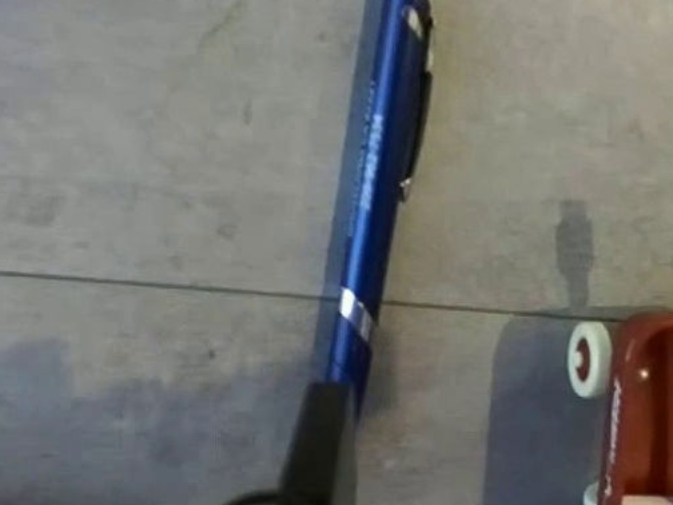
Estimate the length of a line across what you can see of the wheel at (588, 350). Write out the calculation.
Real span ~ 2.1 cm
Edge pixels: (585, 398), (591, 321)
Apparent span = sqrt((591 - 585)**2 + (398 - 321)**2) = 77 px
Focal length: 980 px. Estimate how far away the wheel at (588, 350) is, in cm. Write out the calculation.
Distance = focal length * real span / apparent span = 980 * 2.1 / 77 = 26.7 cm
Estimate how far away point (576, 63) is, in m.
0.251
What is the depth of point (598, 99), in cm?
25.5
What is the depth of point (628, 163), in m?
0.263
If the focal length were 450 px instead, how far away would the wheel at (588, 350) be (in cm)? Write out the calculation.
Distance = focal length * real span / apparent span = 450 * 2.1 / 77 = 12.3 cm
